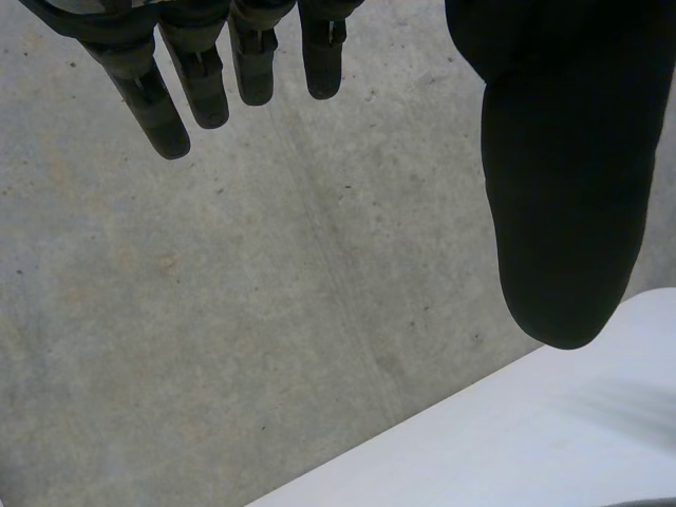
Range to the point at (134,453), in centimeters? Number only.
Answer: 62.6
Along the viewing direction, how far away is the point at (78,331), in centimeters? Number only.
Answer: 61.5
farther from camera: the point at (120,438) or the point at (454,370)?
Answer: point at (454,370)
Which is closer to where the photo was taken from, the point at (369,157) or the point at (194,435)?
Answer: point at (194,435)
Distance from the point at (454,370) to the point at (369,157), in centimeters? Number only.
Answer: 42.4
